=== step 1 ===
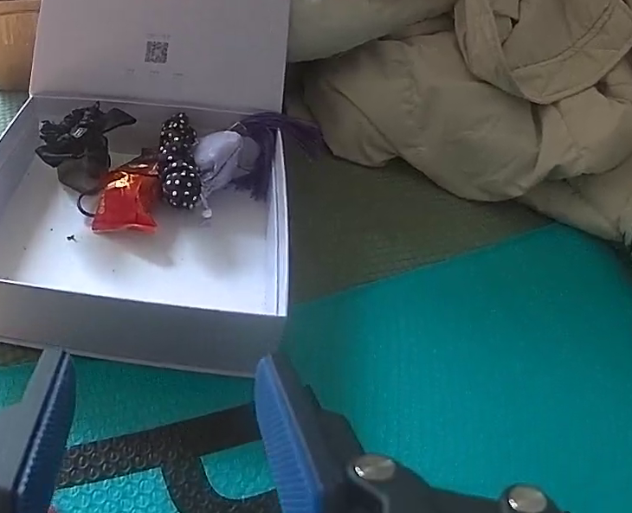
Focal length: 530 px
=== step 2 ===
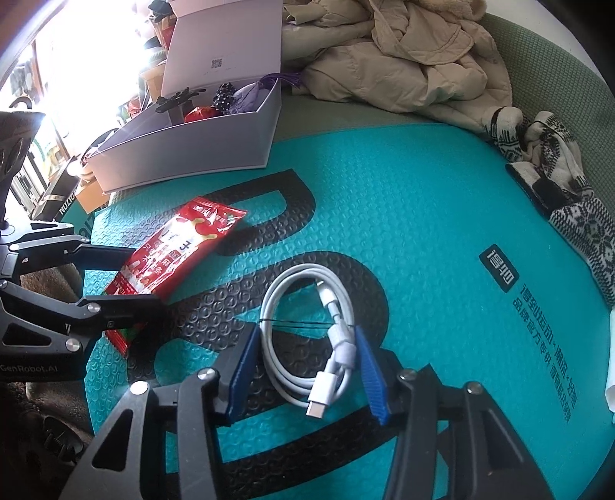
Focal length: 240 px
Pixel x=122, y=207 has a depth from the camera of 0.193 metres.
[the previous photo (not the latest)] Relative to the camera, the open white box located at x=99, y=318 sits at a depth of 0.283 metres.
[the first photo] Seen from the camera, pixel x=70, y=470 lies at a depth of 0.253 metres.
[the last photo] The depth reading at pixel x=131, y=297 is 0.107 metres.
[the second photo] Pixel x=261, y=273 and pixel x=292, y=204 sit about 0.068 metres from each other.
